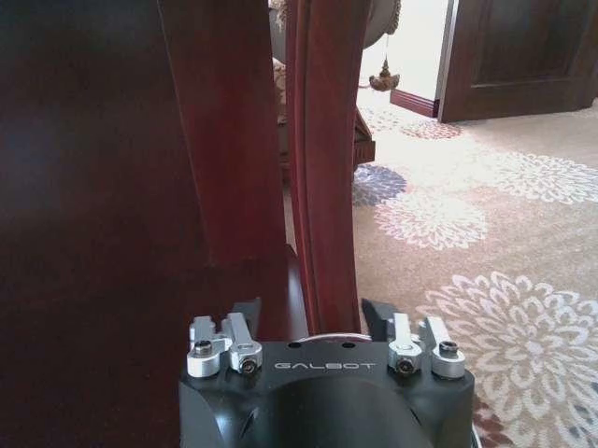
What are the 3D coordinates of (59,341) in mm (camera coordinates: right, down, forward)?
(-437, 213, 669)

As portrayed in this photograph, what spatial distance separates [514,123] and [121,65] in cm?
184.0

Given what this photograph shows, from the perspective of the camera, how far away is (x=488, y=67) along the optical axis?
1.761m

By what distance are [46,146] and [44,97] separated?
8.2 centimetres

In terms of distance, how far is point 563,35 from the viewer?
67.93 inches

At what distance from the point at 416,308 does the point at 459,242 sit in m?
0.299

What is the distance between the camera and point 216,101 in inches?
26.46

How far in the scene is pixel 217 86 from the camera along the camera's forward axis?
2.169 feet

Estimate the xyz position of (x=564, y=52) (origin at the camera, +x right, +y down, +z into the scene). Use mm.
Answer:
(1312, -848, 1767)

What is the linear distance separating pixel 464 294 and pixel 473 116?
1.398 metres

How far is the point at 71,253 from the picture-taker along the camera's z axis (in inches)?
28.57

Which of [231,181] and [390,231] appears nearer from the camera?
[231,181]

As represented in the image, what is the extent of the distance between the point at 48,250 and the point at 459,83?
1842 mm

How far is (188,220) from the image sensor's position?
767 millimetres

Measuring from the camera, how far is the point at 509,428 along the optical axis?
540 millimetres

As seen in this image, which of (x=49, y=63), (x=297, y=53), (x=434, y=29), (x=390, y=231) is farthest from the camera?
(x=434, y=29)

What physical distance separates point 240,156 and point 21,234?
1.444ft

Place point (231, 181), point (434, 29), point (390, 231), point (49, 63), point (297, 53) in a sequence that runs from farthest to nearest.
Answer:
point (434, 29), point (390, 231), point (231, 181), point (49, 63), point (297, 53)

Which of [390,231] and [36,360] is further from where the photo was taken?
[390,231]

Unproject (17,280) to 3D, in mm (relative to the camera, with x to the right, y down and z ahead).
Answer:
(-552, 107, 718)

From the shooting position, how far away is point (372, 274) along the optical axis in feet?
2.896

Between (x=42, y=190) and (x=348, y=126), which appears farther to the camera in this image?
(x=42, y=190)

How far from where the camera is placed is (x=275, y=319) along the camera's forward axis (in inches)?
26.96
